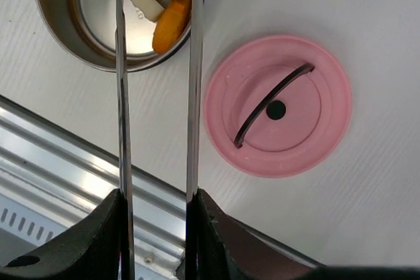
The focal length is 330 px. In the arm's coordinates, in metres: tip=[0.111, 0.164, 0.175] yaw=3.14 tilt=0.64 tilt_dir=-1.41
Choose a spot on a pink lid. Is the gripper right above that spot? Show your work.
Pink lid: pixel (277, 106)
Where the gripper would land: (182, 126)
Gap right in the picture ~ 0.082 m
Gap up in the picture ~ 0.022 m
Picture right, in the arm's axes = (cos(yaw), sin(yaw)) = (cos(3.14), sin(3.14)) = (-1.000, 0.002)
Picture up, in the arm's axes = (-sin(yaw), cos(yaw)) = (-0.002, -1.000)
Move = gap right * picture right + gap up * picture up = 0.082 * (-1.000, 0.002) + 0.022 * (-0.002, -1.000) = (-0.082, -0.022) m
Target = tip + move = (0.111, 0.164) + (-0.082, -0.022) = (0.029, 0.142) m
Distance to move = sqrt((-0.082)**2 + (-0.022)**2) = 0.085 m
Lined up (within 0.02 m)? 0.085 >= 0.02, so no
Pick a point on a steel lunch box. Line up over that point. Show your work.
Steel lunch box: pixel (52, 8)
Where the gripper would land: (182, 126)
Gap right in the picture ~ -0.096 m
Gap up in the picture ~ 0.096 m
Picture right, in the arm's axes = (cos(yaw), sin(yaw)) = (cos(3.14), sin(3.14)) = (-1.000, 0.002)
Picture up, in the arm's axes = (-sin(yaw), cos(yaw)) = (-0.002, -1.000)
Move = gap right * picture right + gap up * picture up = -0.096 * (-1.000, 0.002) + 0.096 * (-0.002, -1.000) = (0.096, -0.096) m
Target = tip + move = (0.111, 0.164) + (0.096, -0.096) = (0.207, 0.068) m
Distance to move = sqrt(0.096**2 + (-0.096)**2) = 0.136 m
Already lined up (within 0.02 m)? 0.136 >= 0.02, so no
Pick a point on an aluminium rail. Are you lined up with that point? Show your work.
Aluminium rail: pixel (6, 119)
Where the gripper would land: (182, 126)
Gap right in the picture ~ -0.176 m
Gap up in the picture ~ 0.002 m
Picture right, in the arm's axes = (cos(yaw), sin(yaw)) = (cos(3.14), sin(3.14)) = (-1.000, 0.002)
Picture up, in the arm's axes = (-sin(yaw), cos(yaw)) = (-0.002, -1.000)
Move = gap right * picture right + gap up * picture up = -0.176 * (-1.000, 0.002) + 0.002 * (-0.002, -1.000) = (0.176, -0.002) m
Target = tip + move = (0.111, 0.164) + (0.176, -0.002) = (0.287, 0.162) m
Distance to move = sqrt(0.176**2 + (-0.002)**2) = 0.176 m
Lined up (within 0.02 m)? 0.176 >= 0.02, so no
